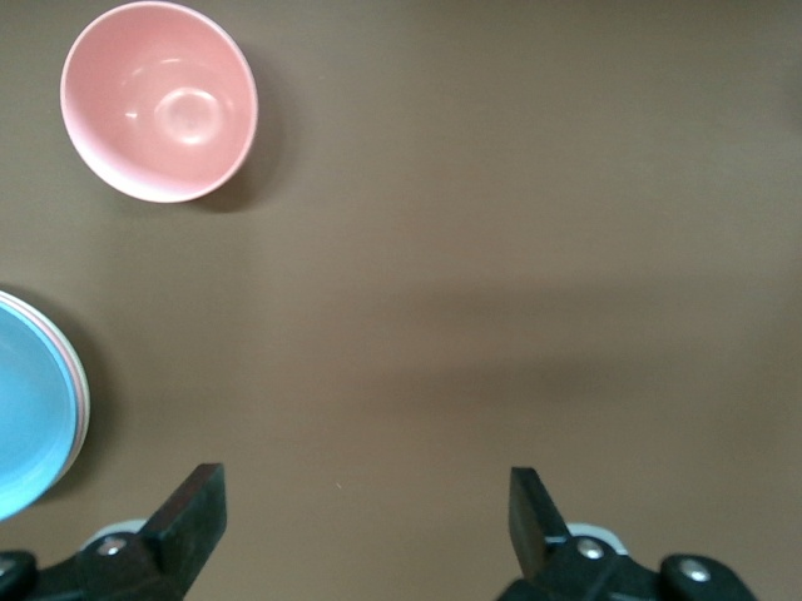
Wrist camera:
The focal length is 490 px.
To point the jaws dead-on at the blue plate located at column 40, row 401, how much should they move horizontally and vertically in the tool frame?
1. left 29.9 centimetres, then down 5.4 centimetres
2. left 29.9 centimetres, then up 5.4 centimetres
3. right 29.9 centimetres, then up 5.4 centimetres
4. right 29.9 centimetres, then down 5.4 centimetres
1
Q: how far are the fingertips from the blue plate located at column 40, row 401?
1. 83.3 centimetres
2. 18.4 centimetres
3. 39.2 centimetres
3
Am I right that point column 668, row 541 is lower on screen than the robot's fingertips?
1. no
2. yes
2
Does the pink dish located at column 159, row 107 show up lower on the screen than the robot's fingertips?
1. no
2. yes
1
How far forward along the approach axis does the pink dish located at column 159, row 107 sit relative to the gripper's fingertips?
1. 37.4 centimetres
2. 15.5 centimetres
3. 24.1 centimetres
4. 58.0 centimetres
3
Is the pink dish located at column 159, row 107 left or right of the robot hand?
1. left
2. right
1
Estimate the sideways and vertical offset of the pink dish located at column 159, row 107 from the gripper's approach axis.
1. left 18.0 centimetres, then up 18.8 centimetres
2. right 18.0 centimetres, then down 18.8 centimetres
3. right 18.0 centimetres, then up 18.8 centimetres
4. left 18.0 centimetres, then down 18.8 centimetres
1
